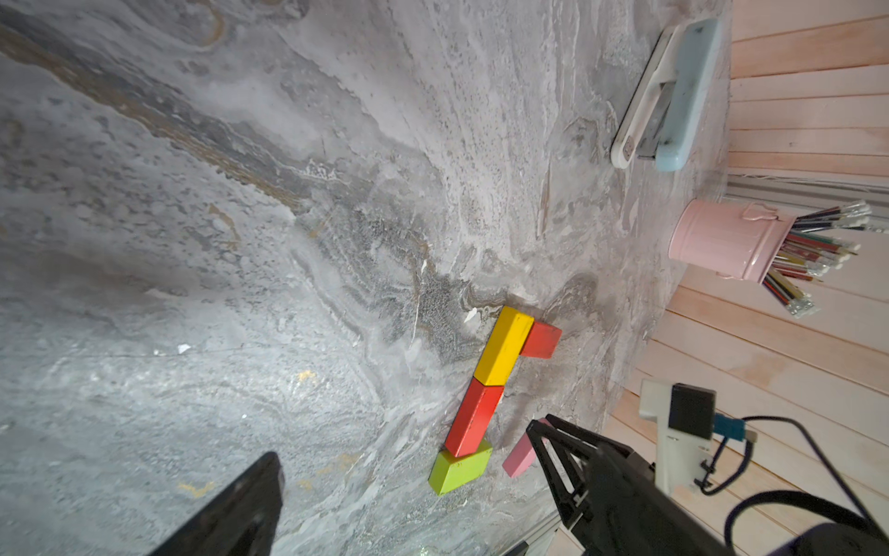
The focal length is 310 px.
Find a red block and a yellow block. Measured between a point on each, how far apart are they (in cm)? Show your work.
Red block: pixel (483, 396), depth ~ 24.4 cm
Yellow block: pixel (495, 365), depth ~ 24.0 cm
Offset in the image plane ~ 2.5 cm
Depth offset = 24.4 - 24.0 = 0.4 cm
Straight-line distance = sqrt(offset in the image plane**2 + depth offset**2) = sqrt(2.5**2 + 0.4**2) = 2.5 cm
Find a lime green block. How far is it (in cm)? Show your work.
Position in the image: (455, 471)
Opposite edges: (428, 479), (491, 448)
Size in the image = sqrt((491 - 428)**2 + (479 - 448)**2) = 70 px
Actual size ~ 6.2 cm
Depth = focal length * actual size / size in the image = 310 * 6.2 / 70 = 27.5 cm
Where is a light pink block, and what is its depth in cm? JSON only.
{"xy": [523, 456], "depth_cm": 30.5}
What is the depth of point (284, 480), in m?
0.165
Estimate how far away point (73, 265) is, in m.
0.090
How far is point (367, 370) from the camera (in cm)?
17.5
